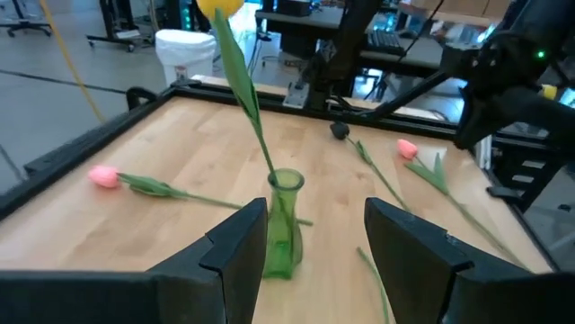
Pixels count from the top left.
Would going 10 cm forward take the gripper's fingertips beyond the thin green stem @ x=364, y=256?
No.
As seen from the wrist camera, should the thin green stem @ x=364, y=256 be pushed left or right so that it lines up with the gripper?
Left.
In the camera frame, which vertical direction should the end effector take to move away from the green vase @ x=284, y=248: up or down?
Up.
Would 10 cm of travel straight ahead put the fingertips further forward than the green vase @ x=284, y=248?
No.
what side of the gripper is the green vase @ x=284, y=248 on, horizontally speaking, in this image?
Left.
